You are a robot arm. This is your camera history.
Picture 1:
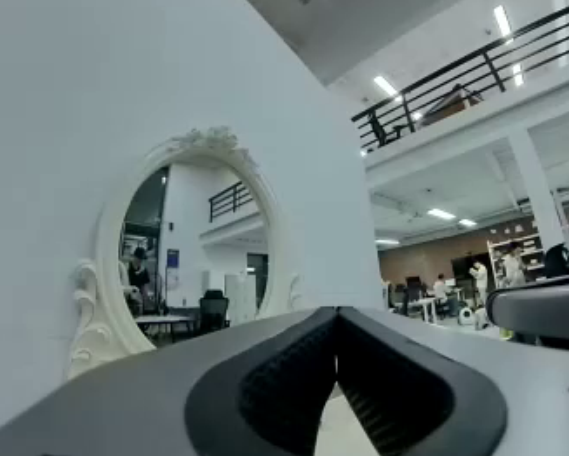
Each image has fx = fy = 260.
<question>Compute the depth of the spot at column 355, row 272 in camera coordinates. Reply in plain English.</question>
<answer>It's 1115 mm away.</answer>
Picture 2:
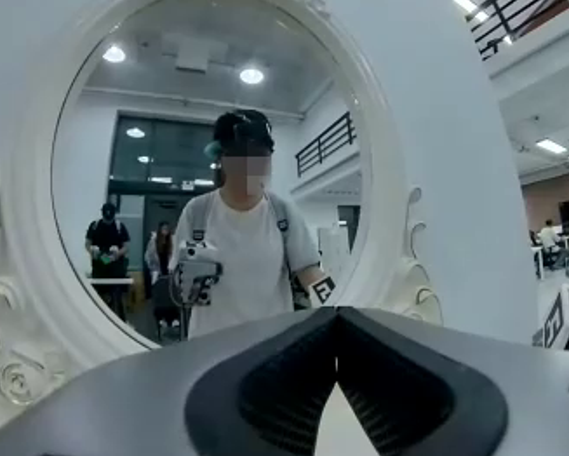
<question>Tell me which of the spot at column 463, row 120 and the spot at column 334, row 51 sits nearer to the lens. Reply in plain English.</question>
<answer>I'd say the spot at column 334, row 51.</answer>
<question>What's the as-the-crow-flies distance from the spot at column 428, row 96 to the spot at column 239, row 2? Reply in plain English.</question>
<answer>It's about 456 mm.</answer>
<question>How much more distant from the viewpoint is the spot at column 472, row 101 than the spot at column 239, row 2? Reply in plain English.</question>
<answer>Estimated 204 mm.</answer>
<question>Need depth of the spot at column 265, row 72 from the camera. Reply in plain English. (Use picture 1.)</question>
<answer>The spot at column 265, row 72 sits about 1044 mm away.</answer>
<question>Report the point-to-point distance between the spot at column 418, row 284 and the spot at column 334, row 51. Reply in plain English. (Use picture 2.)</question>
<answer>About 445 mm, straight-line.</answer>
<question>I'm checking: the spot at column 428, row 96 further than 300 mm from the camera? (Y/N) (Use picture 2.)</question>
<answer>Y</answer>
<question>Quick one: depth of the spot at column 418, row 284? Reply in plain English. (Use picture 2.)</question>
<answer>About 411 mm.</answer>
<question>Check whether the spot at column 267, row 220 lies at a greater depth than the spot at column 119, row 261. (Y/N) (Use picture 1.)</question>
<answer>Y</answer>
